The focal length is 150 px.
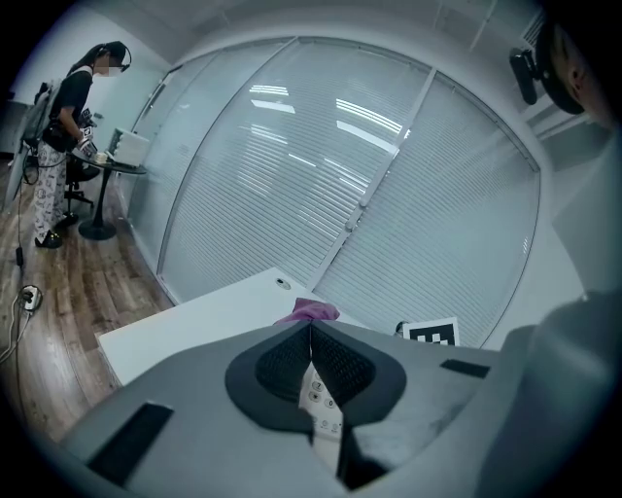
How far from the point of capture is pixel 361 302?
61.1 centimetres

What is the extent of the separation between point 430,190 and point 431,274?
37.4cm

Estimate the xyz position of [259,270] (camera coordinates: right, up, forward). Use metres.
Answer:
(-0.251, -0.113, 0.690)

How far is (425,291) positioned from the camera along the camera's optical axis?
1.792ft

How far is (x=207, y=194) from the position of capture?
2.423ft

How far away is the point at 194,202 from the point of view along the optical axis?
0.764 meters

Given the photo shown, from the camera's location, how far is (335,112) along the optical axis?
22.63 inches

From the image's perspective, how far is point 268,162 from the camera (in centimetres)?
65.3

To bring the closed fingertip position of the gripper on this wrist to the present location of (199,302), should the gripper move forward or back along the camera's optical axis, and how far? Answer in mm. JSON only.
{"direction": "forward", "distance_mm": 150}

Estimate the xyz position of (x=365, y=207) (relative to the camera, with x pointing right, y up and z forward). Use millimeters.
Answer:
(220, 162, 564)

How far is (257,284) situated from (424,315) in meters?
0.732

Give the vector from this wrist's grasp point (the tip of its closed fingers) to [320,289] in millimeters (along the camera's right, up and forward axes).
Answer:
(31, -134, 535)

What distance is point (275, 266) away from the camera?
2.203ft

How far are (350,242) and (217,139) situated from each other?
1.013 metres

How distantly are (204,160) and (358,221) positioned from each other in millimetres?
991

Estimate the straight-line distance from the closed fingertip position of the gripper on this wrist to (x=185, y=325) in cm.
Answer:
26.1

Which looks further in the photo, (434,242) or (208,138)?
(208,138)

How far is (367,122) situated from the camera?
55.0cm

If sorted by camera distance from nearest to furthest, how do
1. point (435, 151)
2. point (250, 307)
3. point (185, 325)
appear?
point (185, 325), point (250, 307), point (435, 151)

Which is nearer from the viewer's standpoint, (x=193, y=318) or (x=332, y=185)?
(x=193, y=318)

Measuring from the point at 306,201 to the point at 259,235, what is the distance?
27.3cm

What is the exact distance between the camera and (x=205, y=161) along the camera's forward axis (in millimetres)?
733

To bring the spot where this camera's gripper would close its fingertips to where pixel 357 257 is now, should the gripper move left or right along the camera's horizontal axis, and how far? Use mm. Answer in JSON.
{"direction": "right", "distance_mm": 185}

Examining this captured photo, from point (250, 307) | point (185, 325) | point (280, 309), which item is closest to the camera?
point (185, 325)

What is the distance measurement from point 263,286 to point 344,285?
0.342 m

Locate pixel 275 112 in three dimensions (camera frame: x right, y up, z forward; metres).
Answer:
(-0.199, 0.750, 0.631)
